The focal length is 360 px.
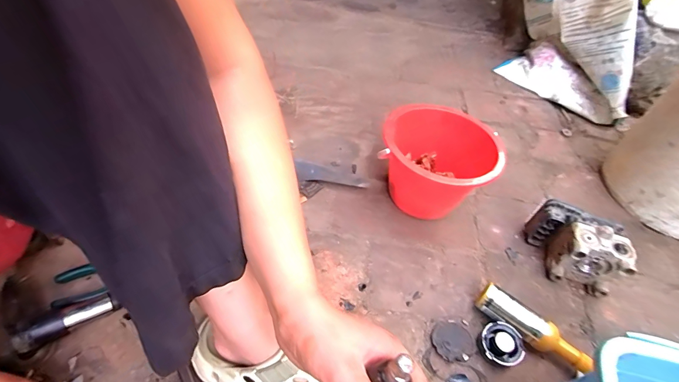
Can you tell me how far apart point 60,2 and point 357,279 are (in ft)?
1.497

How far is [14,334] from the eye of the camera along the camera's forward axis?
0.391 metres

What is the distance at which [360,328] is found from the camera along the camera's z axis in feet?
0.880

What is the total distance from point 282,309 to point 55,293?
0.399 meters

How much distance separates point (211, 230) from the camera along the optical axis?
27.3cm

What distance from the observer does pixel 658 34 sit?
2.479ft

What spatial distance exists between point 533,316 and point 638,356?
0.143 meters

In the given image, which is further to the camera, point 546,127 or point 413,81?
point 413,81

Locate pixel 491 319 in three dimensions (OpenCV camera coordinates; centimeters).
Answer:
(20.7, 17.6, 49.2)

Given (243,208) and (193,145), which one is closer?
(193,145)

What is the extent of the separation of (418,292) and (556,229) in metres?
0.230

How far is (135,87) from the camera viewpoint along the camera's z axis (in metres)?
0.186

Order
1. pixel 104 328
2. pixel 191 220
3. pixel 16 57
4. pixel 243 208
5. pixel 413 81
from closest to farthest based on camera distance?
pixel 16 57
pixel 191 220
pixel 243 208
pixel 104 328
pixel 413 81

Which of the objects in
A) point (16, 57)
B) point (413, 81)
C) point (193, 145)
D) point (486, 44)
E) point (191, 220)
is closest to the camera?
point (16, 57)

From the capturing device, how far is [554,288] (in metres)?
0.538

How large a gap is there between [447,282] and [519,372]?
0.140 meters

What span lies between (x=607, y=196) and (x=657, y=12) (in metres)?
0.487

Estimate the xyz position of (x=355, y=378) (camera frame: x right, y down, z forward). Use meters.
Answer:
(0.010, 0.123, 0.236)

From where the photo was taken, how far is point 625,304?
528 mm

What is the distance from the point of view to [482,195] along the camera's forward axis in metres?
0.656

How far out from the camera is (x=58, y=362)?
42.4cm

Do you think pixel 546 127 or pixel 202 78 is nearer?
pixel 202 78

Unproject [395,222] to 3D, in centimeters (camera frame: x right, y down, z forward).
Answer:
(9.4, 5.2, 60.2)
